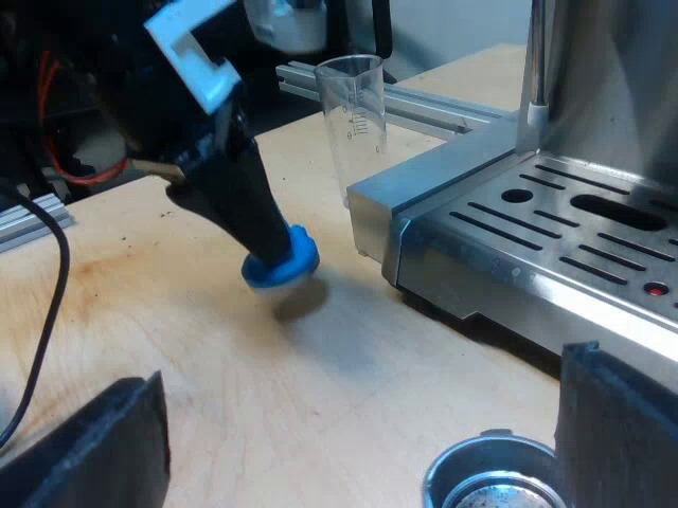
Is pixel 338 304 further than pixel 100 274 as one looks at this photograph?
No

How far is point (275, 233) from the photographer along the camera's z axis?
38.0 cm

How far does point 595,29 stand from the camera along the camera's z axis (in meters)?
0.377

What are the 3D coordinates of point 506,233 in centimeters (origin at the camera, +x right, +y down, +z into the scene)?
(8.9, -1.8, 36.2)

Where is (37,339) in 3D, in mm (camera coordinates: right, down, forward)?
(-210, 50, 441)

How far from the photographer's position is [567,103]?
0.412 metres

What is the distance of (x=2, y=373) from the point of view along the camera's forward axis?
0.414m

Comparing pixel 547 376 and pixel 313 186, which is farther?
pixel 313 186

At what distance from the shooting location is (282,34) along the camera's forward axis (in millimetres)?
331

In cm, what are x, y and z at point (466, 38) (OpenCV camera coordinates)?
(24.9, -47.8, 136.9)

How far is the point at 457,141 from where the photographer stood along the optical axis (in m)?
0.498

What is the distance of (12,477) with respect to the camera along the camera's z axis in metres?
0.072

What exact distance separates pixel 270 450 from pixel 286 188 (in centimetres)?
31.3

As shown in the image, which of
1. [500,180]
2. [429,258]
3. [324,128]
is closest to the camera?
[429,258]

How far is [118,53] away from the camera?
0.950 feet

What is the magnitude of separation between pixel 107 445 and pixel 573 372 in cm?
6.9

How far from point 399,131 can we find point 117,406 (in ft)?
1.992

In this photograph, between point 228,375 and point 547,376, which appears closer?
point 547,376

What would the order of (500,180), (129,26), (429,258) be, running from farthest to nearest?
1. (500,180)
2. (429,258)
3. (129,26)

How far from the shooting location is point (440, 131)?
641 millimetres

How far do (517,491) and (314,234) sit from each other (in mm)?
290

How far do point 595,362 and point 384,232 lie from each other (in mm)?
340

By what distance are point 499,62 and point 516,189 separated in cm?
47.0
